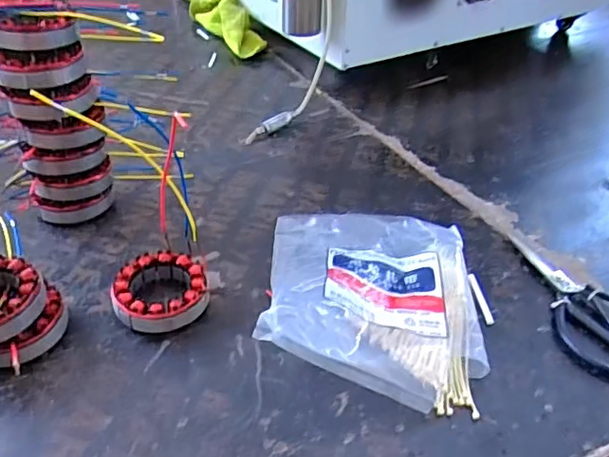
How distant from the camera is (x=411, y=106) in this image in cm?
90.1

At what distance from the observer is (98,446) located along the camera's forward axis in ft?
1.341

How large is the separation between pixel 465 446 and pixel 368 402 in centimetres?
8.0

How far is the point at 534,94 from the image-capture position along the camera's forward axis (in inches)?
39.48

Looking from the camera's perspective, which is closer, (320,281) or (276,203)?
(320,281)

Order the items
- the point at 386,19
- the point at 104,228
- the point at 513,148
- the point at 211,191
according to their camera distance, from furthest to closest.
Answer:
the point at 386,19 > the point at 513,148 > the point at 211,191 > the point at 104,228

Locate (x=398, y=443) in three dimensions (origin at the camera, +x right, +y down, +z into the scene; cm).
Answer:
(7.3, 16.6, 42.0)

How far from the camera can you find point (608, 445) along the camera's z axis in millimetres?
426

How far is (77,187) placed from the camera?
58.8 centimetres

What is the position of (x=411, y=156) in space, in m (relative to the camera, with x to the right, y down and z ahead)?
(0.149, -0.100, 0.757)

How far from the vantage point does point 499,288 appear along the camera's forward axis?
0.561m

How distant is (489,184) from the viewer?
0.716 metres

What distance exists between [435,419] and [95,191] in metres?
0.423

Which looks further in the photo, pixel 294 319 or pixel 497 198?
pixel 497 198

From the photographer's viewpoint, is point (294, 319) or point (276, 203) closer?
point (294, 319)

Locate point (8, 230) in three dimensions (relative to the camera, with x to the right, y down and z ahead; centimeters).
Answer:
(-29.8, 0.2, 54.6)

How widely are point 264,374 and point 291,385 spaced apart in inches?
1.04

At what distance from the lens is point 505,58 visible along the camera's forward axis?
1122 millimetres

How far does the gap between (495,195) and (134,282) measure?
452 mm

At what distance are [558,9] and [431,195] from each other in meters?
0.706

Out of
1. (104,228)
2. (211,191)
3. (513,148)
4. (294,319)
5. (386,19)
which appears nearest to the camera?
(294,319)

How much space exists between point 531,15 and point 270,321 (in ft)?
3.136

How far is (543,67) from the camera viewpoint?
1.128 meters
